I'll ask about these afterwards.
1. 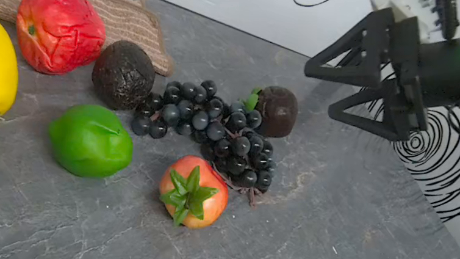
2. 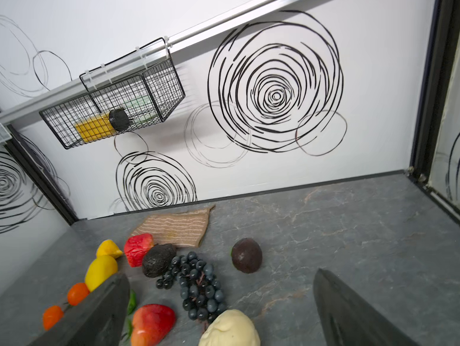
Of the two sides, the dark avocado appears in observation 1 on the left.
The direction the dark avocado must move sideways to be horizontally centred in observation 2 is right.
